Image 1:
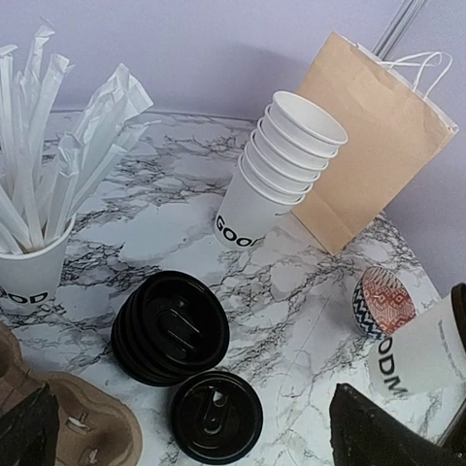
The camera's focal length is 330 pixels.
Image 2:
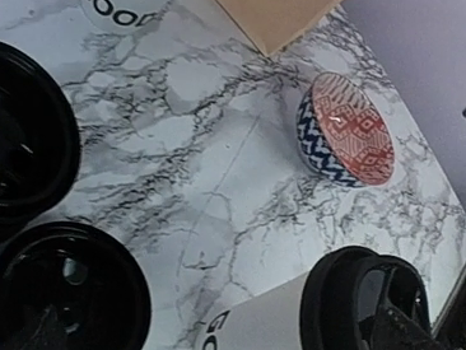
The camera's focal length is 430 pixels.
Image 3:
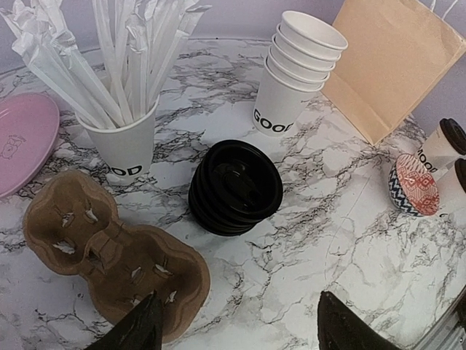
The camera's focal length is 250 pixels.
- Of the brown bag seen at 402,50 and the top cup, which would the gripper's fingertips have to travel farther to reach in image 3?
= brown bag
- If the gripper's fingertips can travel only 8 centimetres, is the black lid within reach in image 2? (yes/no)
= no
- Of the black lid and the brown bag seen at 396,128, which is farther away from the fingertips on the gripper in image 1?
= brown bag
